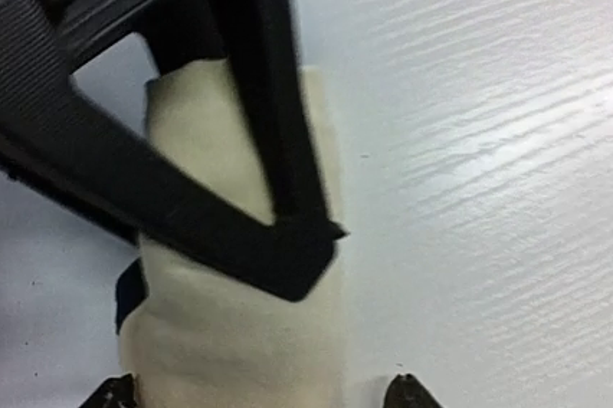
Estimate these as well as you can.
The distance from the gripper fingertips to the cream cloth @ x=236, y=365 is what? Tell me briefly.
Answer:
The separation between the fingertips and the cream cloth @ x=236, y=365 measures 1.6 centimeters.
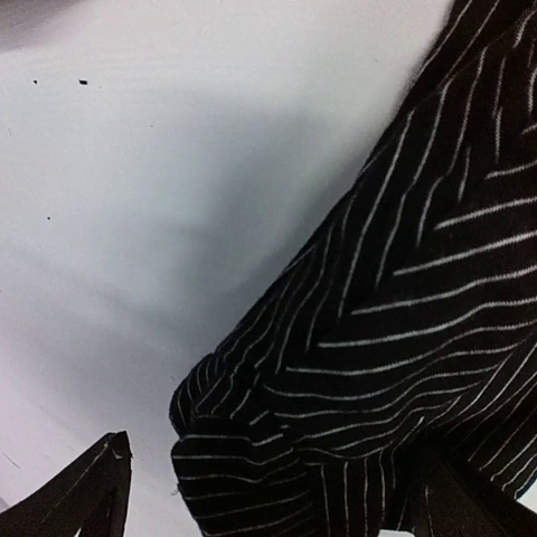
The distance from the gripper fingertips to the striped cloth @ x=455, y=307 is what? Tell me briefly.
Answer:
The separation between the fingertips and the striped cloth @ x=455, y=307 measures 6.5 centimeters.
